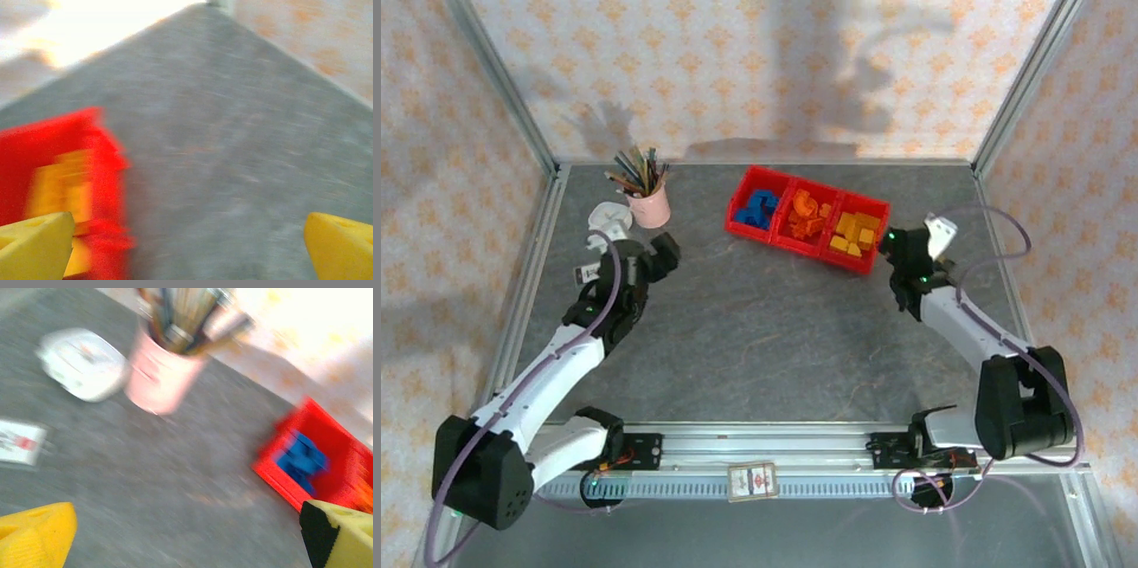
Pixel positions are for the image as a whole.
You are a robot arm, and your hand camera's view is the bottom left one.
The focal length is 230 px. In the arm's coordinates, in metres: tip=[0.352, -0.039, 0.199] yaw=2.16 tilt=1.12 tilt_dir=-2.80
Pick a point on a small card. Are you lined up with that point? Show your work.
Small card: pixel (18, 441)
Spot straight below the gripper: (107, 556)
Gap right in the picture ~ -0.117 m
Gap up in the picture ~ 0.106 m
Picture right, in the arm's axes = (cos(yaw), sin(yaw)) = (cos(2.16), sin(2.16)) = (-0.556, 0.831)
Picture up, in the arm's axes = (-sin(yaw), cos(yaw)) = (-0.831, -0.556)
Move = gap right * picture right + gap up * picture up = -0.117 * (-0.556, 0.831) + 0.106 * (-0.831, -0.556) = (-0.023, -0.156) m
Target = tip + move = (0.352, -0.039) + (-0.023, -0.156) = (0.329, -0.195) m
Distance to move = sqrt((-0.023)**2 + (-0.156)**2) = 0.158 m
Lined up (within 0.02 m)? 0.158 >= 0.02, so no
